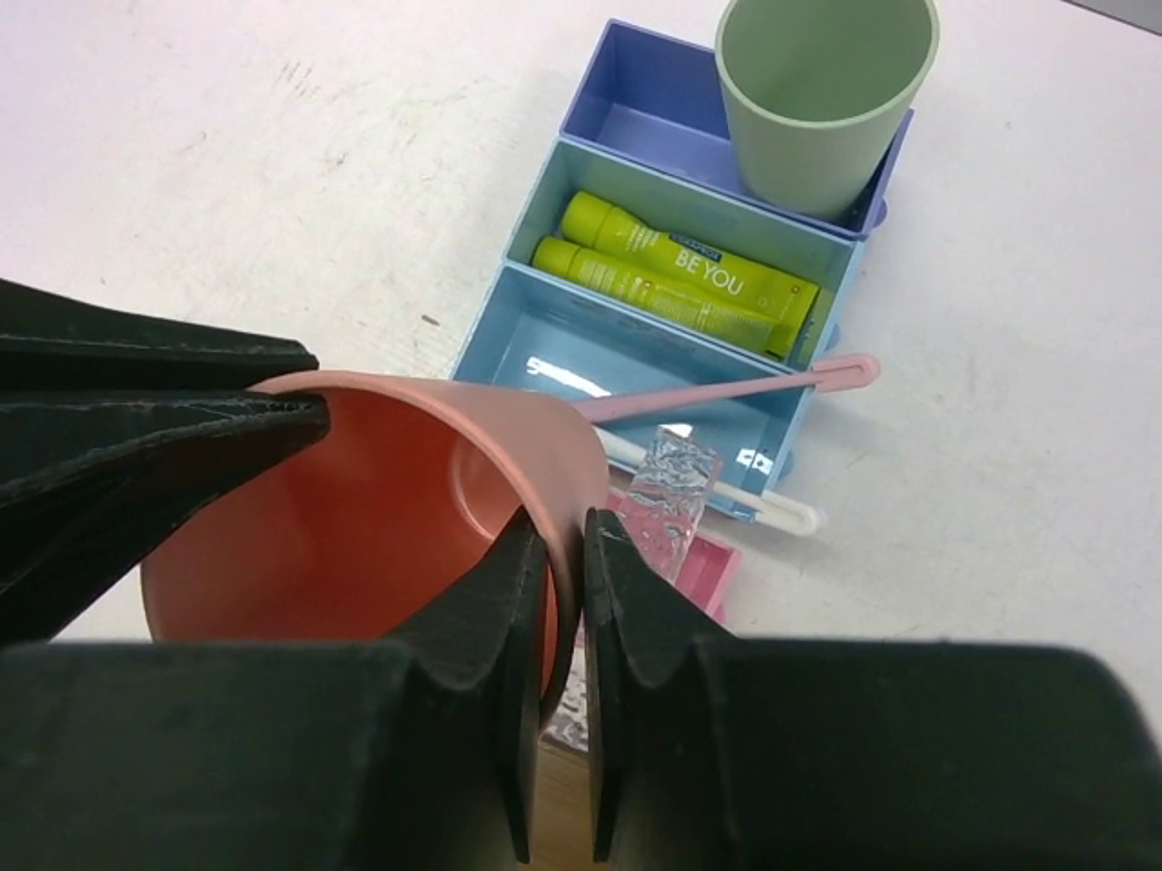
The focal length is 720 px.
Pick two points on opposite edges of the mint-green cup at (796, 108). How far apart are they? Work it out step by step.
Physical size: about 7.3 cm
Edge pixels: (725, 108), (906, 108)
Apparent size = 906 - 725 = 181 px
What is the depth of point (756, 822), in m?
0.03
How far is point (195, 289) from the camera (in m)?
0.45
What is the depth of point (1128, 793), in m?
0.03
